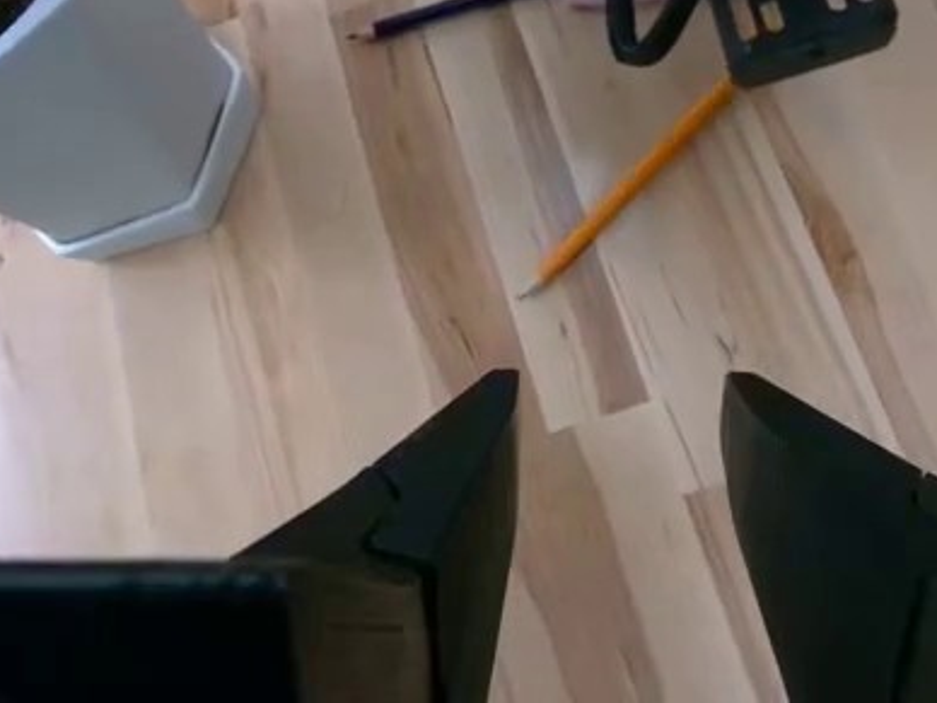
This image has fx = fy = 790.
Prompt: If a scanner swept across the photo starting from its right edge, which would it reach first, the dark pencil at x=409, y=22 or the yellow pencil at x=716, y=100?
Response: the yellow pencil

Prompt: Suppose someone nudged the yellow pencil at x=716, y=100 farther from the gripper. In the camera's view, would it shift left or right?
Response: right

